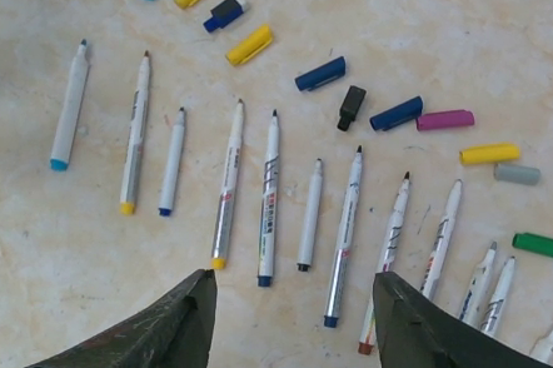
Straight-line distance, gripper fingertips to the green cap @ (527, 240)?
around 25.4 cm
does the magenta cap @ (461, 118) fall within 11 cm of gripper tips
True or false?
false
